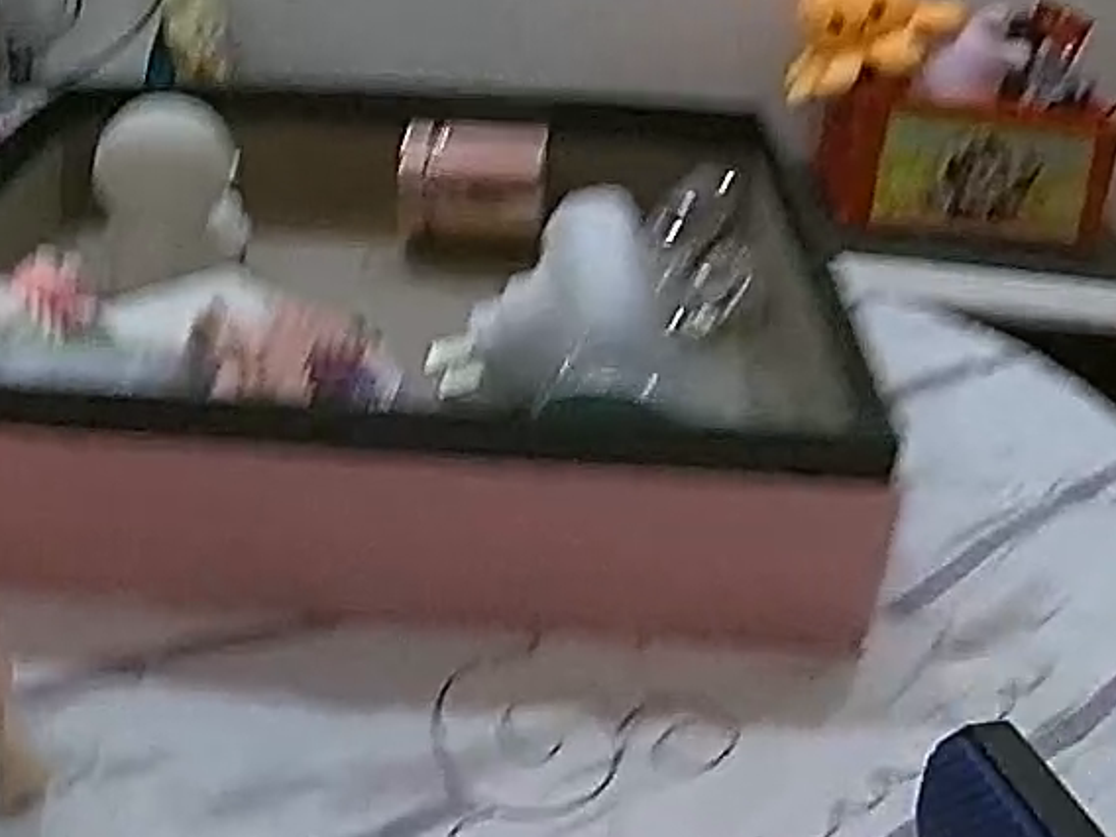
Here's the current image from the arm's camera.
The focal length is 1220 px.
The rose-gold cylinder has a width of 5.0 centimetres.
The depth of the rose-gold cylinder is 41.0 centimetres.
From the rose-gold cylinder at (466,175) to the white figurine at (160,167) it is 10.5 centimetres.
